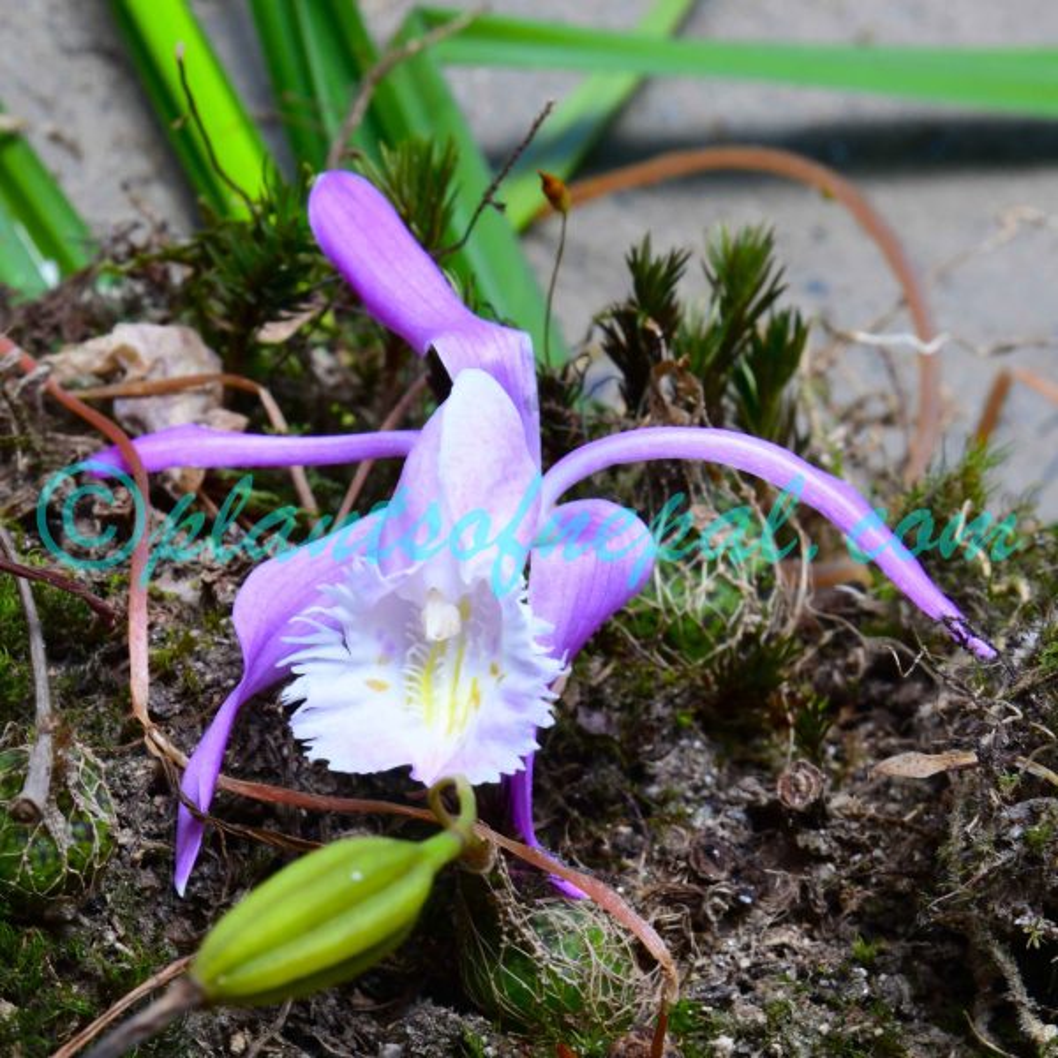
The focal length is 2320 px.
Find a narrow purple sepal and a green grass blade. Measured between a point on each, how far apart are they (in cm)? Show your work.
Narrow purple sepal: at (790, 484), depth ≈ 20.2 cm
Green grass blade: at (492, 231), depth ≈ 27.0 cm
Difference across the image ≈ 4.1 cm
Depth difference = 27.0 − 20.2 = 6.8 cm
Distance = √(difference across the image² + depth difference²) = √(4.1² + 6.8²) = 7.9 cm
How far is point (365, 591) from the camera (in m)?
0.187
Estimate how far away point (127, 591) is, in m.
0.217
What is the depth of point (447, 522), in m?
0.188
